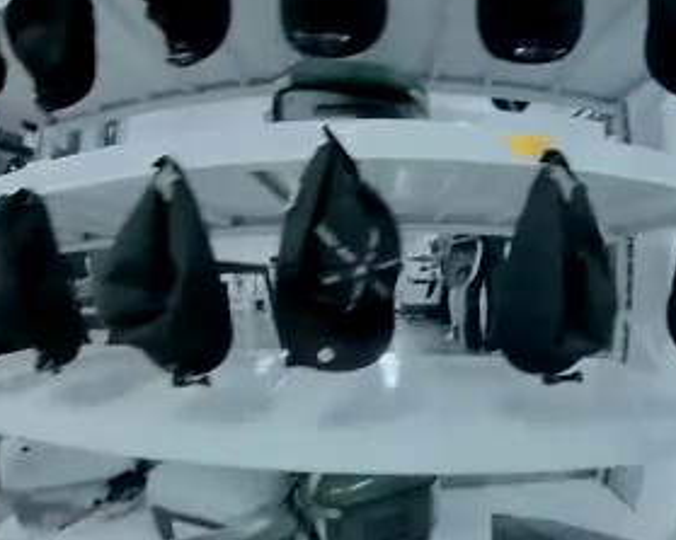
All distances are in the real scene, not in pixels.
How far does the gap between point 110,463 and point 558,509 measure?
1315 mm

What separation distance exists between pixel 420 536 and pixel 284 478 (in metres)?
0.360

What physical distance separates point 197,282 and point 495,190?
17.78 inches

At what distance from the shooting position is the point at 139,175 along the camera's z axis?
0.457m

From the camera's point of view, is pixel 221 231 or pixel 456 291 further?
pixel 456 291

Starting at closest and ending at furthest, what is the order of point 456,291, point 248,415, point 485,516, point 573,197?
point 573,197 < point 248,415 < point 485,516 < point 456,291

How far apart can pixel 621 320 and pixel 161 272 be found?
1176mm

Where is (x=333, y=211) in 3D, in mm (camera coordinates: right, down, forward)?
(-5, -59, 377)

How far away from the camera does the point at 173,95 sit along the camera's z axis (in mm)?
1083

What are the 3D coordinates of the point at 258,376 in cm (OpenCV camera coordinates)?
(-16.6, 21.2, 72.2)

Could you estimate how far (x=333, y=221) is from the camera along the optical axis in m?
0.374

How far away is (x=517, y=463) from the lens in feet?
1.284

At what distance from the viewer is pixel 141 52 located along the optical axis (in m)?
0.832

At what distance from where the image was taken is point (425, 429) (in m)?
0.432

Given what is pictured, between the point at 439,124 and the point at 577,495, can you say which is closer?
the point at 439,124

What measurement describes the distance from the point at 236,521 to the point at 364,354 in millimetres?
526

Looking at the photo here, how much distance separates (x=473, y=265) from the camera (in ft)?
9.038

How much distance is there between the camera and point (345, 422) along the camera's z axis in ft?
1.530

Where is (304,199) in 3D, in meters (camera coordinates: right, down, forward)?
(-0.036, -0.074, 0.396)

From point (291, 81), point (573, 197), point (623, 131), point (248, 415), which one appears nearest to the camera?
point (573, 197)

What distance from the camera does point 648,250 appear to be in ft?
2.789

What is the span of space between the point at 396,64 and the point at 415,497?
108.1cm

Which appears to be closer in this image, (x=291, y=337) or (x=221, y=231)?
(x=291, y=337)
